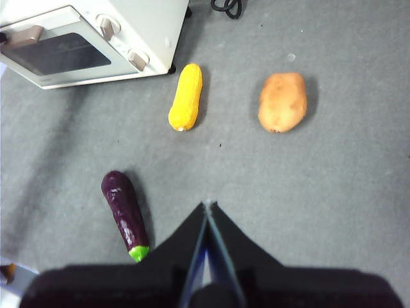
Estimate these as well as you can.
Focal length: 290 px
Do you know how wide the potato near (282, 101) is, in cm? 6.3 centimeters.
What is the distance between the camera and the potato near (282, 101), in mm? 378 millimeters.
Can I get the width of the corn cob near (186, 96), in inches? 1.6 inches.
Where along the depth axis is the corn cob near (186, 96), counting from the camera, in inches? 18.7 inches.
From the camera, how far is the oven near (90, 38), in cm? 47.7 centimeters.
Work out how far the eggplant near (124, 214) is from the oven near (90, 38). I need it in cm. 29.3 centimeters.
